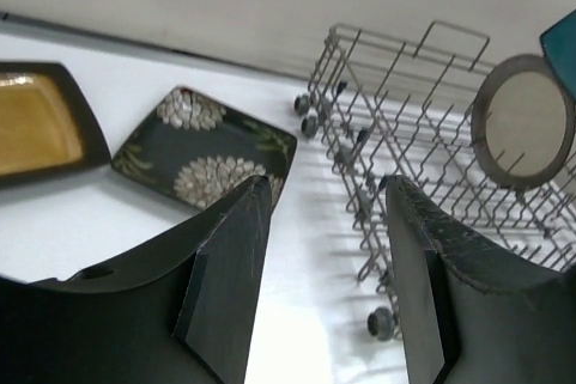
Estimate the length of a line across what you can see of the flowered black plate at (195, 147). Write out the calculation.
True size ≈ 19.0 cm
Edge pixels: (139, 125), (281, 189)
Apparent size = √((281 - 139)² + (189 - 125)²) = 156 px
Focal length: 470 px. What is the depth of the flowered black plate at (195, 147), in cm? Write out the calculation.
Depth = focal length · true size / apparent size = 470 · 19.0 / 156 = 57.2 cm
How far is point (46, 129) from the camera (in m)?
0.519
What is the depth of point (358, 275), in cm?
55.9
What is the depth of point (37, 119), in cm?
52.6
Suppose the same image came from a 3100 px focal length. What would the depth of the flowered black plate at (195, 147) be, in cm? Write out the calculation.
Depth = focal length · true size / apparent size = 3100 · 19.0 / 156 = 377.6 cm
